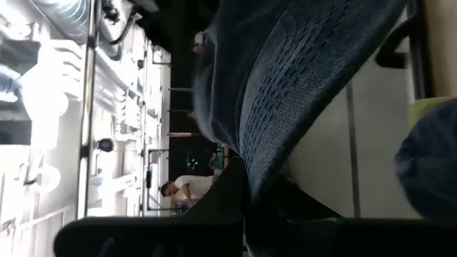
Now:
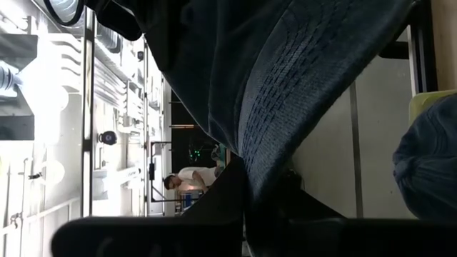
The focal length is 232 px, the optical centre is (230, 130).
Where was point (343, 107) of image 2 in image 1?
[339, 118]
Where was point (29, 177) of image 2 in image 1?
[24, 183]
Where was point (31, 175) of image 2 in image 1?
[26, 181]
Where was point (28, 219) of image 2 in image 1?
[21, 226]
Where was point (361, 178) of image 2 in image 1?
[359, 187]
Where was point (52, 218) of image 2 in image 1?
[45, 225]
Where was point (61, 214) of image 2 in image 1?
[55, 222]
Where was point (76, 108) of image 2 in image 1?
[75, 115]
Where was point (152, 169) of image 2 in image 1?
[149, 177]
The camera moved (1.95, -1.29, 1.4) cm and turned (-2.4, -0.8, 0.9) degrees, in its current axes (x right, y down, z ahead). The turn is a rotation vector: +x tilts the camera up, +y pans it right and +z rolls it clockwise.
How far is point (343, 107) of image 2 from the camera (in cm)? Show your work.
Same point in image 1: (339, 118)
Lens distortion: small
With the camera's turn undone = (339, 118) rotated by (2.4, 0.8, -0.9) degrees = (343, 106)
Disparity in y = 106 - 107 = -1 px, too small to triangulate
Estimated depth: about 191.4 cm
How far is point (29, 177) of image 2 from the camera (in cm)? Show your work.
Same point in image 1: (24, 183)
Lens distortion: small
With the camera's turn undone = (24, 183) rotated by (2.4, 0.8, -0.9) degrees = (32, 175)
Disparity in x = 32 - 29 = 3 px, too small to triangulate
Estimated depth: about 256.0 cm
